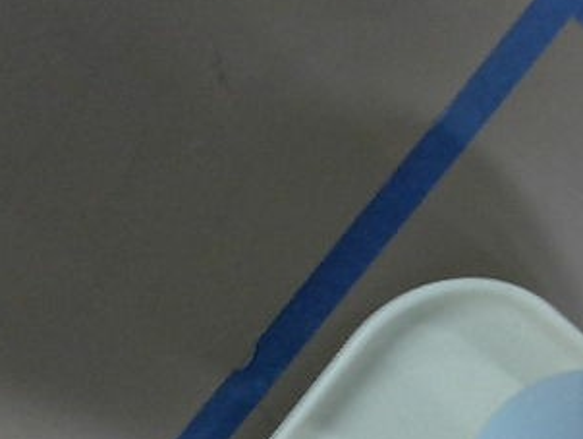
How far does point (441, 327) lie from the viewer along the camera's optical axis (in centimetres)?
21.5

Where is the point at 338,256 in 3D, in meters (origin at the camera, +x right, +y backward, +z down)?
(0.011, -0.214, 0.009)

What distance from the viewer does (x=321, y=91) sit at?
210mm

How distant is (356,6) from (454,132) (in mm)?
37

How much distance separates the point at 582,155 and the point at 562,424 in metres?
0.086

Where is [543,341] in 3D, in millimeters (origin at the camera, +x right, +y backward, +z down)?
(63, -218, 30)

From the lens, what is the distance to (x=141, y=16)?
204 mm

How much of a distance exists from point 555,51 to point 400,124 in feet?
0.140

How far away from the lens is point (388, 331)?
21.3 centimetres

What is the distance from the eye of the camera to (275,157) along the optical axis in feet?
0.690

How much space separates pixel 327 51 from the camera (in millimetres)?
209

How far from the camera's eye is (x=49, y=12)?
0.661 ft

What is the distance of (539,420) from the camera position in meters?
0.165

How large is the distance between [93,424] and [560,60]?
5.55 inches

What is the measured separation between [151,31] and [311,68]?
1.42 inches

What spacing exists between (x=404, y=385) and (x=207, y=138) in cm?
7.5

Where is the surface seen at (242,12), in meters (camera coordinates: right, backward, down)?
(-0.011, -0.206, -0.046)

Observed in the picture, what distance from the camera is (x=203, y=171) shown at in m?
0.209
